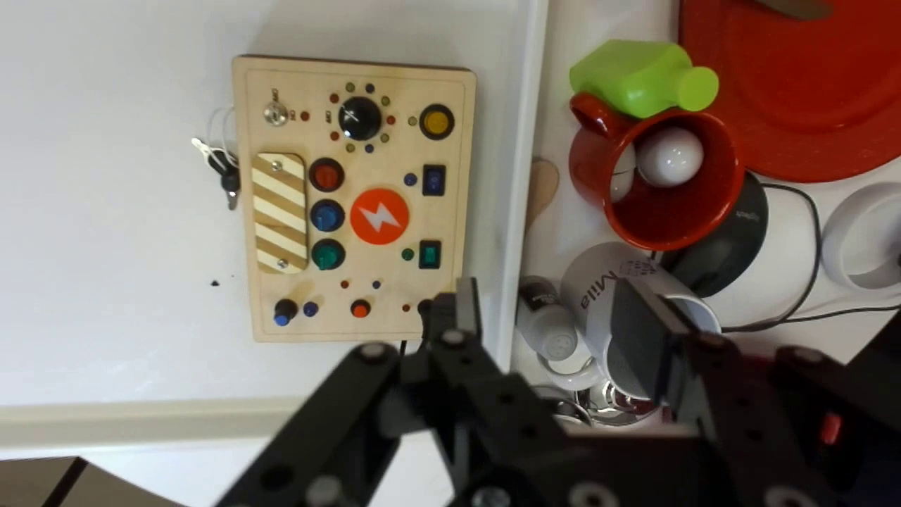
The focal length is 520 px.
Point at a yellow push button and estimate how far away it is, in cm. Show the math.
Location: (436, 122)
Edges: (437, 103), (437, 139)
Size in pixels = 139 - 103 = 36 px
Real size ~ 2.3 cm
Depth = focal length * real size / size in pixels = 520 * 2.3 / 36 = 33.2 cm
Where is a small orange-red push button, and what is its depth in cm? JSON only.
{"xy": [360, 308], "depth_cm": 37.1}
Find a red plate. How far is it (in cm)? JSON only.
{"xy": [795, 91], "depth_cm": 38.5}
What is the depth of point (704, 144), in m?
0.33
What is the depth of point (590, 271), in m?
0.39
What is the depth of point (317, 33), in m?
0.33
